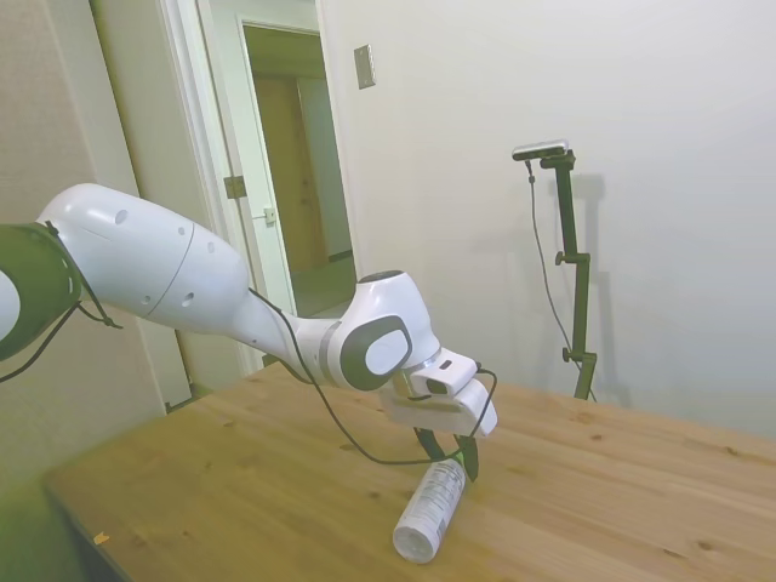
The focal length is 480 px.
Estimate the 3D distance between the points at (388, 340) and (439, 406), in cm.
15.5
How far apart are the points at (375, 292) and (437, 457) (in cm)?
31.0
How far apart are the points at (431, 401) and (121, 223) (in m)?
0.460
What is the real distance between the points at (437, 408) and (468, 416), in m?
0.057
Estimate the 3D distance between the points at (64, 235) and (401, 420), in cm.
52.7
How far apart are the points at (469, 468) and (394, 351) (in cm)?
24.5
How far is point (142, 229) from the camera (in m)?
0.427
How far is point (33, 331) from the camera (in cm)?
35.3
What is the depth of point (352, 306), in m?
0.628
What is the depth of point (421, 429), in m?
0.747
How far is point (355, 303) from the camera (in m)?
0.626
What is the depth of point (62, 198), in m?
0.411
